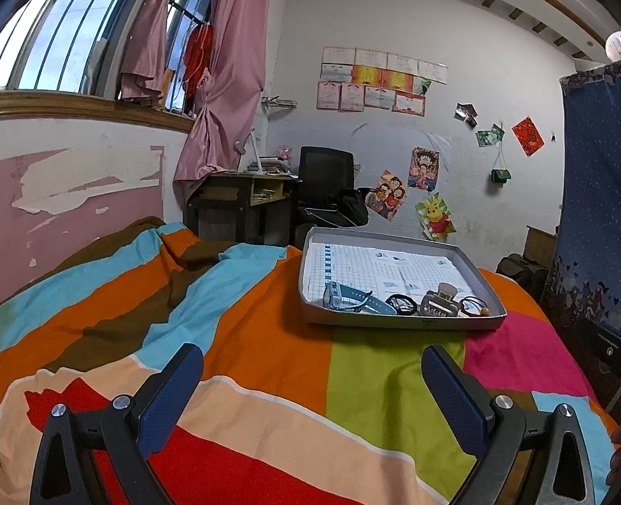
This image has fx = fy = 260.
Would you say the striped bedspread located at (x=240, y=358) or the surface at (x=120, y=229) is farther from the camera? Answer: The surface at (x=120, y=229).
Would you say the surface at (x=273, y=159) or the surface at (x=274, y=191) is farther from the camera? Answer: The surface at (x=273, y=159).
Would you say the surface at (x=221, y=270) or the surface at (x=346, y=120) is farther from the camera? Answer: The surface at (x=346, y=120).
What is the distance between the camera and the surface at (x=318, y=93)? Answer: Approximately 2.03 m.
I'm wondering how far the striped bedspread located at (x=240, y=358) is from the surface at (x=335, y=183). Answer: Approximately 1.82 m.
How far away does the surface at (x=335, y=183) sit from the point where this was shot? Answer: Approximately 1.97 m.
